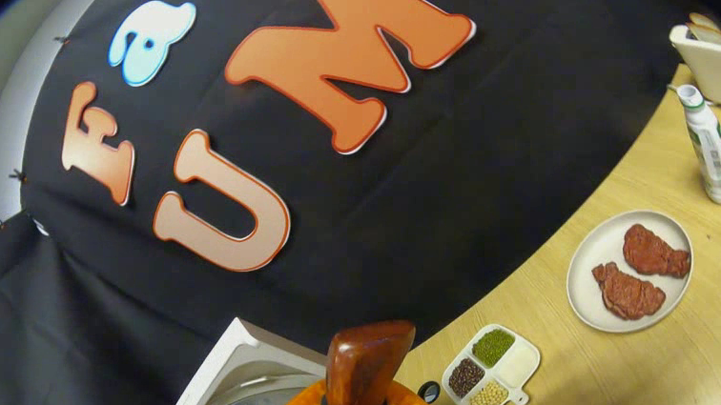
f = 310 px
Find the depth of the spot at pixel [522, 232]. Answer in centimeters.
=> about 57.3 cm
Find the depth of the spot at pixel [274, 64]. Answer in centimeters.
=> about 45.6 cm
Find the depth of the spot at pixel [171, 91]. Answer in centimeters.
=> about 47.3 cm
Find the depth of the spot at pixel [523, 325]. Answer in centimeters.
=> about 42.7 cm
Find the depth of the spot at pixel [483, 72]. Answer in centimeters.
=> about 45.9 cm
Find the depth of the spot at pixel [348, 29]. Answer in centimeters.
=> about 43.4 cm
